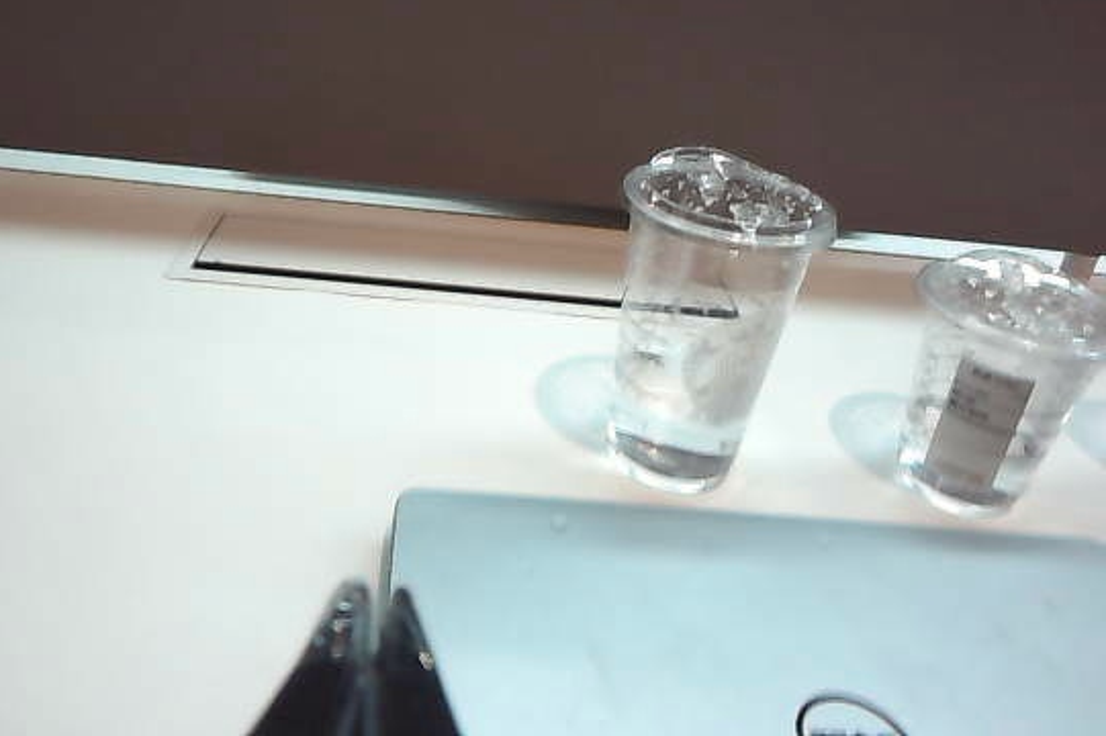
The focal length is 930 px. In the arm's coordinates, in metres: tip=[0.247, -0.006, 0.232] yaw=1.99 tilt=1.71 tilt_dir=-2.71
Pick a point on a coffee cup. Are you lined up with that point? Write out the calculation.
Coffee cup: pixel (716, 317)
Going straight down, the gripper lands: below the image
Offset right in the image ≈ 0.126 m
Offset up in the image ≈ 0.301 m
Image right, in the arm's axes = (cos(yaw), sin(yaw)) = (cos(1.99), sin(1.99)) = (-0.407, 0.913)
Image up, in the arm's axes = (-sin(yaw), cos(yaw)) = (-0.913, -0.407)
Move = offset right × image right + offset up × image up = 0.126 × (-0.407, 0.913) + 0.301 × (-0.913, -0.407) = (-0.326, -0.007) m
New position = tip + move = (0.247, -0.006) + (-0.326, -0.007) = (-0.079, -0.013) m
Length of the move = √((-0.326)² + (-0.007)²) = 0.326 m
Lined up (within 0.02 m)? 0.326 ≥ 0.02, so no
